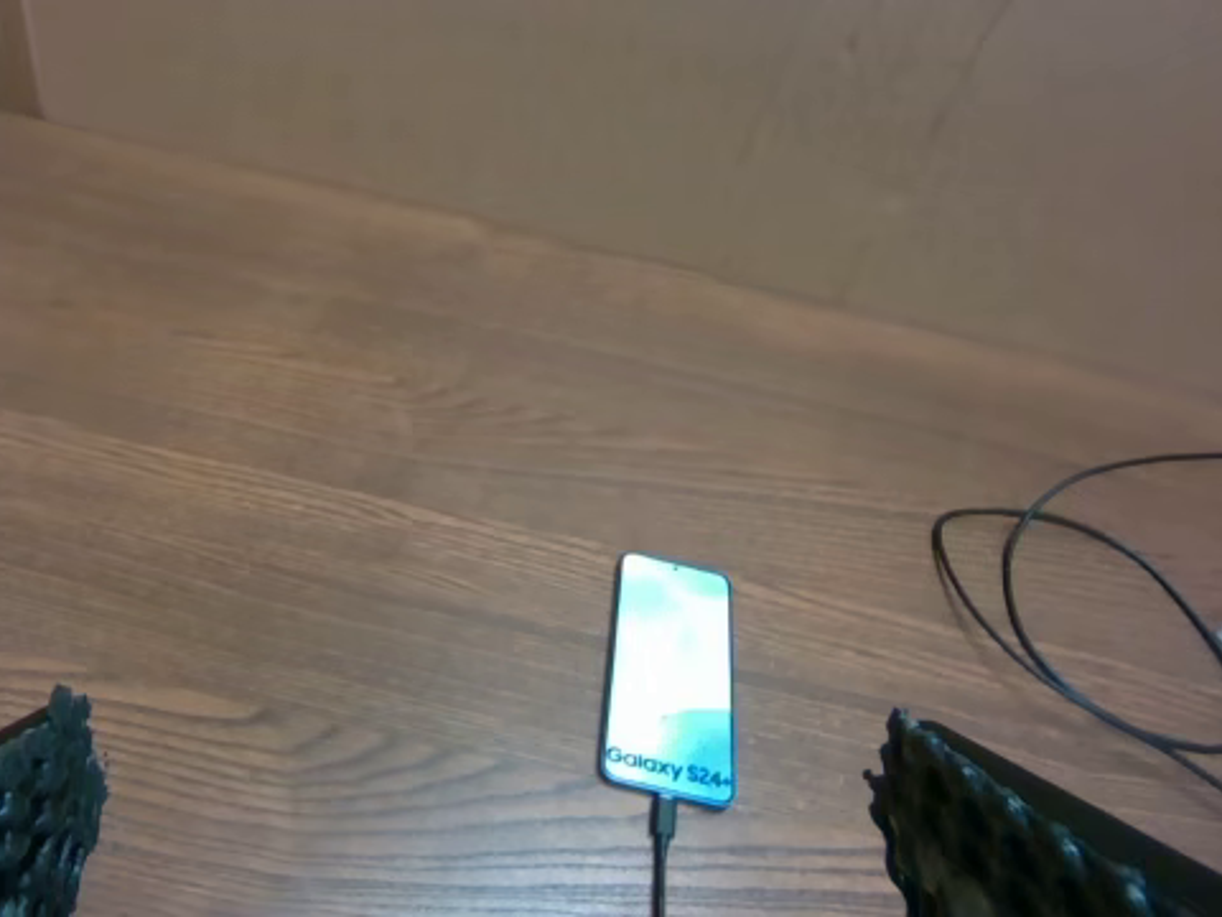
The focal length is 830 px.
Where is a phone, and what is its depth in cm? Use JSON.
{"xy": [665, 711], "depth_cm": 47.5}
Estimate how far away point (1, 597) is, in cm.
45.9
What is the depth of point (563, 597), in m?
0.53
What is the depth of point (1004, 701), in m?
0.53
